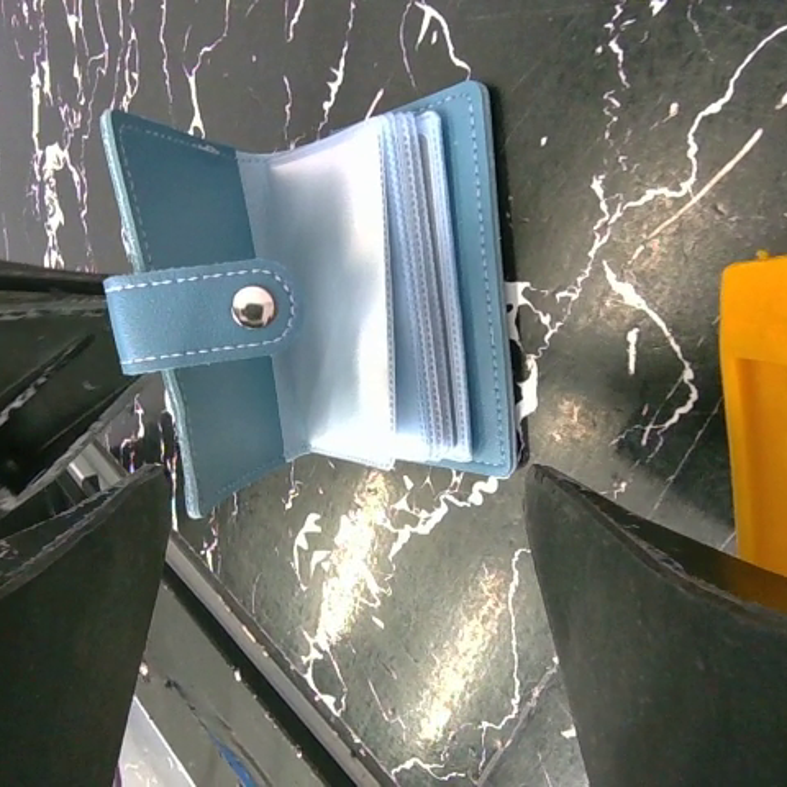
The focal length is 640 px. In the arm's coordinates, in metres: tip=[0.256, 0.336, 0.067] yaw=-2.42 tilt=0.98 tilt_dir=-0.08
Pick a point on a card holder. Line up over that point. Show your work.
Card holder: pixel (368, 359)
Going straight down, the gripper lands at: (464, 444)
Gap right in the image ≈ -0.028 m
Gap up in the image ≈ 0.022 m
Image right, in the arm's axes = (cos(yaw), sin(yaw)) = (cos(-2.42), sin(-2.42)) = (-0.751, -0.661)
Image up, in the arm's axes = (-sin(yaw), cos(yaw)) = (0.661, -0.751)
Move = gap right * image right + gap up * image up = -0.028 * (-0.751, -0.661) + 0.022 * (0.661, -0.751) = (0.036, 0.002) m
Target = tip + move = (0.256, 0.336) + (0.036, 0.002) = (0.292, 0.338) m
Length of the move = sqrt(0.036^2 + 0.002^2) = 0.036 m
Already lined up (within 0.02 m)? 0.036 >= 0.02, so no
